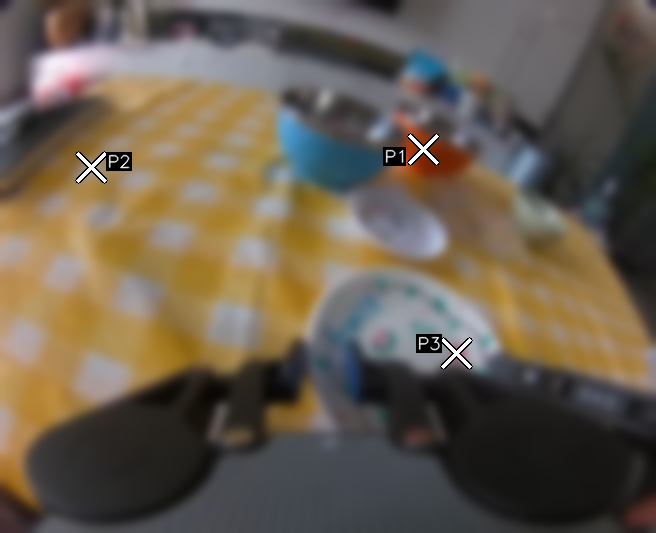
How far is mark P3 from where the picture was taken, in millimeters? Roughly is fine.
Approx. 196 mm
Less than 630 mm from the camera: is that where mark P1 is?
Yes
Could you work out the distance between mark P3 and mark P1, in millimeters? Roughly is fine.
Approx. 263 mm
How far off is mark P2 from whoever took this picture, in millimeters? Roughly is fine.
Approx. 225 mm
